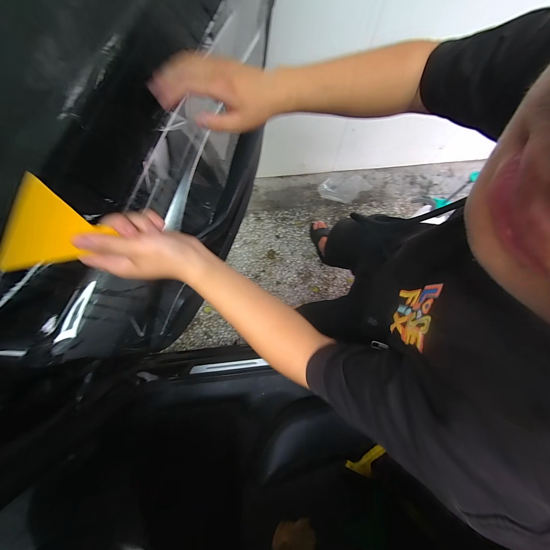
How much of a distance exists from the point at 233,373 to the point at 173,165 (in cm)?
67.7

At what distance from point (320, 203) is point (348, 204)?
0.161 meters

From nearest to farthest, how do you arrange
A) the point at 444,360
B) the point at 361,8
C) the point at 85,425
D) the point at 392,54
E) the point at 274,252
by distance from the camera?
the point at 444,360
the point at 392,54
the point at 85,425
the point at 361,8
the point at 274,252

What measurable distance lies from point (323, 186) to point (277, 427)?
3.959ft

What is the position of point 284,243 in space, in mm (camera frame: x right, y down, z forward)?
(53, -174, 1326)

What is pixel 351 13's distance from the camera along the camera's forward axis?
0.773 meters

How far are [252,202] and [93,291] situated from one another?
1.137m

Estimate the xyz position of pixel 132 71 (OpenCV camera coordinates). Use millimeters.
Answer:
(-188, -269, 317)

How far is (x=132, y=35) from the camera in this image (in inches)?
12.26

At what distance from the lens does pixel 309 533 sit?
588 mm

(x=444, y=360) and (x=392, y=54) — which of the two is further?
(x=392, y=54)

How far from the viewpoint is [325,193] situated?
1.373 metres

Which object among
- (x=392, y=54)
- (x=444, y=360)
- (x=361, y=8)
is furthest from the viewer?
(x=361, y=8)

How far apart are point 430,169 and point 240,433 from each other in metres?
1.622

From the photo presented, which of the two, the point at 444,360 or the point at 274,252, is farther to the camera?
the point at 274,252

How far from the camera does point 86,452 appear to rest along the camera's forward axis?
53.0 centimetres

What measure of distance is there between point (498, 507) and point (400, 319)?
0.191 meters

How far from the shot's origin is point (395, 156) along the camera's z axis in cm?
133.4

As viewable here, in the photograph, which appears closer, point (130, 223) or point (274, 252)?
point (130, 223)

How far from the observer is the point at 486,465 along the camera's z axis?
6.07 inches

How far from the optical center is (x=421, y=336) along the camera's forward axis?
261 millimetres

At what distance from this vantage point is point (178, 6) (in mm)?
347

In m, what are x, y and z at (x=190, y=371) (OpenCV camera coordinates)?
(-0.302, 0.346, 0.859)
